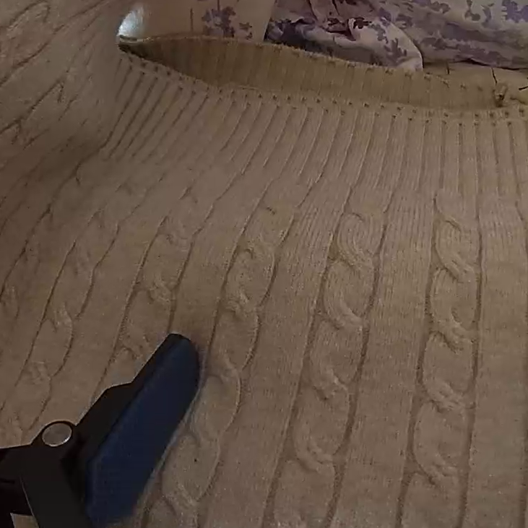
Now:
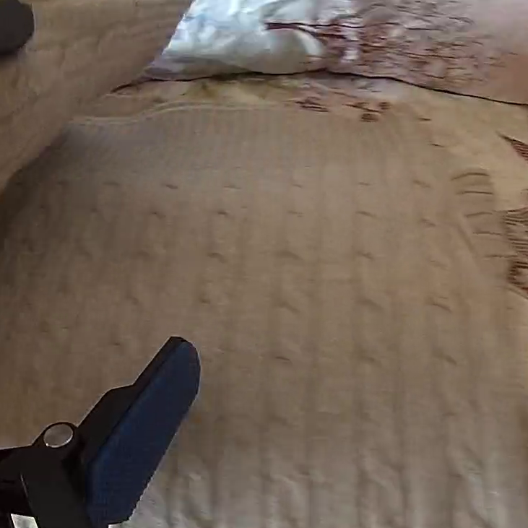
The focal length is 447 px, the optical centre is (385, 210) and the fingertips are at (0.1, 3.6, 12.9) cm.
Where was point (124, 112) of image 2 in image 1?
[454, 103]
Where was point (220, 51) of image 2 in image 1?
out of view
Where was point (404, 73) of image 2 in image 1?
out of view
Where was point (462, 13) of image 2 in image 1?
out of view
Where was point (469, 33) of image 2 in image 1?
out of view
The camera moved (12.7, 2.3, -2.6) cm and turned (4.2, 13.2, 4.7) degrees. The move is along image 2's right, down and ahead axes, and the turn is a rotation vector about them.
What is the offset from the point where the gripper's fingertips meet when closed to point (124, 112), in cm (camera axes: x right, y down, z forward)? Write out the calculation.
Match in image 1: (454, 103)
Lens distortion: too large to triangulate
Depth ≈ 20.5 cm
Right of the camera ≈ -13.9 cm
Down from the camera ≈ -5.2 cm
From the fingertips = (right, down, depth) - fingertips = (-13.9, -5.2, 20.5) - (0.1, 3.6, 12.9) = (-14.0, -8.8, 7.6) cm
Would the fingertips close on that exact spot? no
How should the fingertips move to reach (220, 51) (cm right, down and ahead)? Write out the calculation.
Match in image 1: out of view, so can't triangulate
Depth ≈ 22.2 cm
Right of the camera ≈ -9.0 cm
Down from the camera ≈ -8.7 cm
From the fingertips = (right, down, depth) - fingertips = (-9.0, -8.7, 22.2) - (0.1, 3.6, 12.9) = (-9.1, -12.3, 9.3) cm
Would the fingertips close on that exact spot? no
